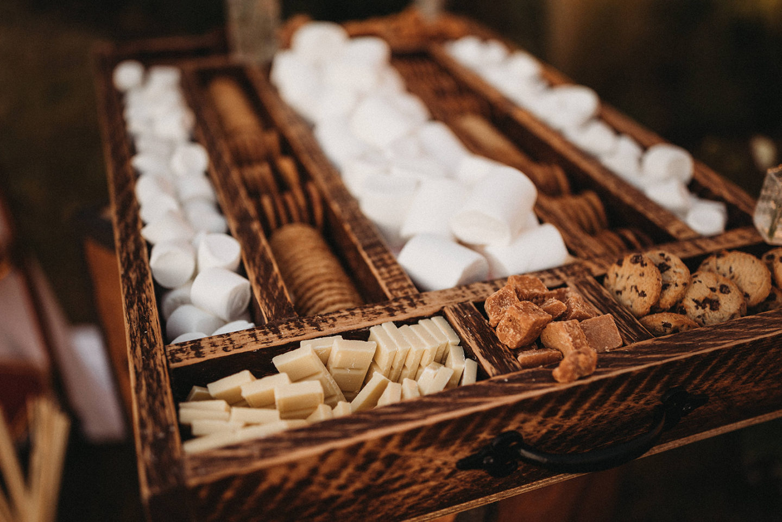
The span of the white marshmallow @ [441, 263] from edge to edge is 3 cm.
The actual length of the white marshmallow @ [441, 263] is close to 5 cm.
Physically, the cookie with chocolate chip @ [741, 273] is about 4 cm in length.
